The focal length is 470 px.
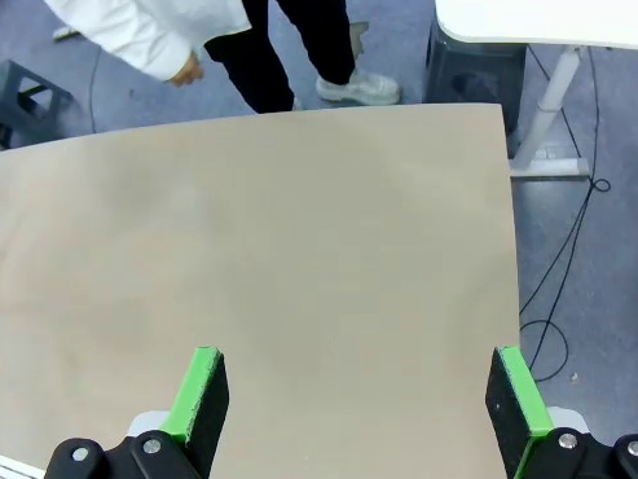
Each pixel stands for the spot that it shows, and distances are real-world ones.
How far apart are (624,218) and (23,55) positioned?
305.8cm

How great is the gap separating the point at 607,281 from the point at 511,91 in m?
0.698

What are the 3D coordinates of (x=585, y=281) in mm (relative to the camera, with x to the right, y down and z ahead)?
(870, 138, 1358)

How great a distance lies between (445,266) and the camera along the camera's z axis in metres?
0.594

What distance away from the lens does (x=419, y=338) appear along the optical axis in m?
0.578

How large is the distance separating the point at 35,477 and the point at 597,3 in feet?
4.769

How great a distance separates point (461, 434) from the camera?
0.537 m

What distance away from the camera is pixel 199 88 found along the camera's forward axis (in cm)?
182.8

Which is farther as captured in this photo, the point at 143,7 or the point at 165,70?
the point at 165,70

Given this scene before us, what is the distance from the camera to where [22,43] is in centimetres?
223.4

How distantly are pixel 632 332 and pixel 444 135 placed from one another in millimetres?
1159

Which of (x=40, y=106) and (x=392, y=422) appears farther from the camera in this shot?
(x=40, y=106)

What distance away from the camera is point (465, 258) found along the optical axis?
59.1 centimetres

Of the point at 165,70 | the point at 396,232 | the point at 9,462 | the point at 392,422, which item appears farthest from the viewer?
the point at 9,462

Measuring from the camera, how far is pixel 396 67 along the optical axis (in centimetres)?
167.6

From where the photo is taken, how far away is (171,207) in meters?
0.699

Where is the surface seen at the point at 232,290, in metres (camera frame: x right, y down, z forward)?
(-0.121, 0.071, 0.646)

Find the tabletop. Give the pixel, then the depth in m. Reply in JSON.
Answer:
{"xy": [237, 256], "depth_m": 0.656}
